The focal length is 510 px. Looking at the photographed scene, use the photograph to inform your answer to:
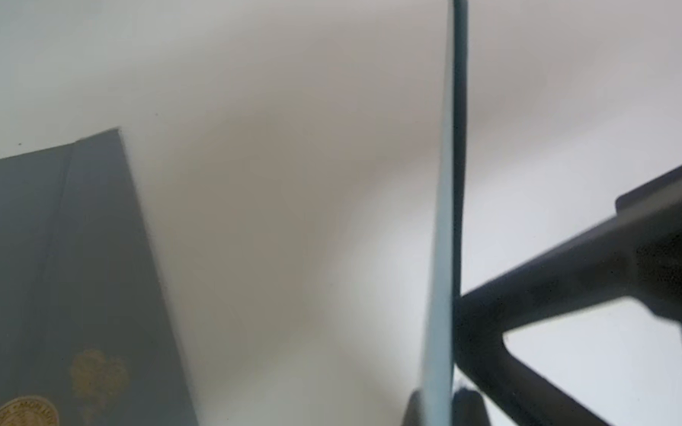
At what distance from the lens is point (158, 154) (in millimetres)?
279

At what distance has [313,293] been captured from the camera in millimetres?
270

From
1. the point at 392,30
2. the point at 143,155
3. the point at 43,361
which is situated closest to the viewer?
the point at 43,361

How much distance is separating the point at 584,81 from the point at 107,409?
33.2 cm

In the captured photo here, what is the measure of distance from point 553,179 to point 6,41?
1.015 feet

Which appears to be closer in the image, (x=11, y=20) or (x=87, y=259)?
(x=87, y=259)

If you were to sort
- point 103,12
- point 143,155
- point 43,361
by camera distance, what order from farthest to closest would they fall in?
point 103,12 > point 143,155 > point 43,361

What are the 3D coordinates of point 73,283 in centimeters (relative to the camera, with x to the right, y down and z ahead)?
(-11.1, 2.5, 25.7)

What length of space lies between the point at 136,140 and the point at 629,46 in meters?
0.36

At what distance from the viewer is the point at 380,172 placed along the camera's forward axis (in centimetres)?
29.5

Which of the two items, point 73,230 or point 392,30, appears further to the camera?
point 392,30

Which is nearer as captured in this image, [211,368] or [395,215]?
[211,368]

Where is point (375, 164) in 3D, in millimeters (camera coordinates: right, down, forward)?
(22, -27, 297)

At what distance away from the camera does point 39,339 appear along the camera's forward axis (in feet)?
0.82

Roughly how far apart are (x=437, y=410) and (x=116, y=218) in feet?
0.70

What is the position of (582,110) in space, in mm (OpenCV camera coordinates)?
(174, -68, 337)

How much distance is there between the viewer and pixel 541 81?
13.33 inches

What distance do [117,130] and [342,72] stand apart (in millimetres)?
121

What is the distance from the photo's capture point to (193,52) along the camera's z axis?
0.984ft

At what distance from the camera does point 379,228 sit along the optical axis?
0.29m

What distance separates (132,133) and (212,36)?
0.225 ft

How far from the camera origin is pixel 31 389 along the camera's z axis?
244mm

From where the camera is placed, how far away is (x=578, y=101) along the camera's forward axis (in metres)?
0.34
